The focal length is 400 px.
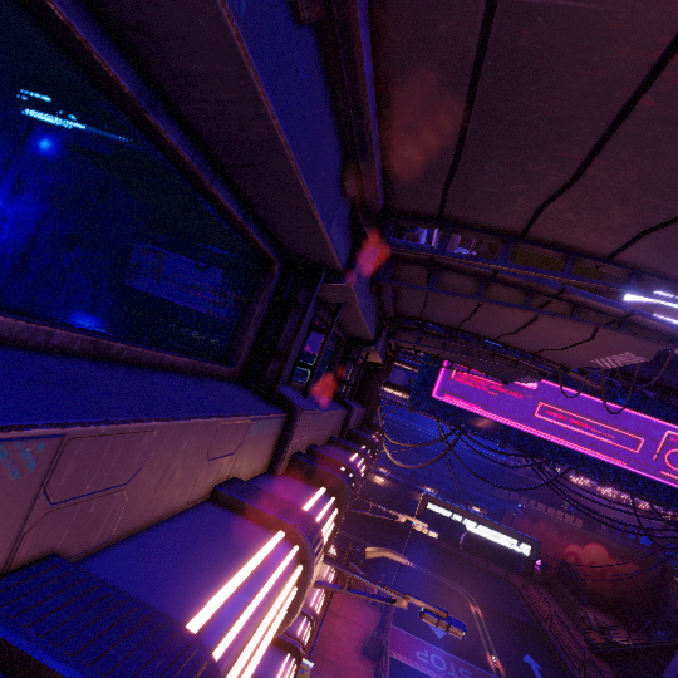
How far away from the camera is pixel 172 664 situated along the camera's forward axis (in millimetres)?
1386

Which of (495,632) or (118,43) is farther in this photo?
(495,632)

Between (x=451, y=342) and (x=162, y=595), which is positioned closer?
(x=162, y=595)

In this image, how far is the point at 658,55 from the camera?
6.40 ft

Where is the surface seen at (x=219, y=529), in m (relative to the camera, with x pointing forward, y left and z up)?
(2.66, 0.78, -1.24)

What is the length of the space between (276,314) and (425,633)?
24.1 metres

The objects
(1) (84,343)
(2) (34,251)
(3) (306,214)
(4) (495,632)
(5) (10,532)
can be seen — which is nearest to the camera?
(5) (10,532)

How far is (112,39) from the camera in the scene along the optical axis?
5.61 ft

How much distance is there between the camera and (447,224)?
428 centimetres

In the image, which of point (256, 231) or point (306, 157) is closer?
point (306, 157)

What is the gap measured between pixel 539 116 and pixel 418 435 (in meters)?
40.0

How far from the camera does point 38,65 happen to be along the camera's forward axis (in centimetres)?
165

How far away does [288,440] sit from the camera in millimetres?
4423

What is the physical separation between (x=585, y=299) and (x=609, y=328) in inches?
20.3

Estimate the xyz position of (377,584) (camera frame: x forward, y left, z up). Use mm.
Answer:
(6783, -647, -4094)

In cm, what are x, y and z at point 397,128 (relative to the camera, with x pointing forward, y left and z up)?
(302, -45, 160)

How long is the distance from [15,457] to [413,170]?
335cm

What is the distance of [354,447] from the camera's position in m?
7.88

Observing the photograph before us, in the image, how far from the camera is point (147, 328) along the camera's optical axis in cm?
285

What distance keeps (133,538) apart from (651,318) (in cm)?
580

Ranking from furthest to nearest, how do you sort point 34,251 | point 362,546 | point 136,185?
point 362,546
point 136,185
point 34,251

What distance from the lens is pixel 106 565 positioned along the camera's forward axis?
1895 millimetres

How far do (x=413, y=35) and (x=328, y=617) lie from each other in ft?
75.0
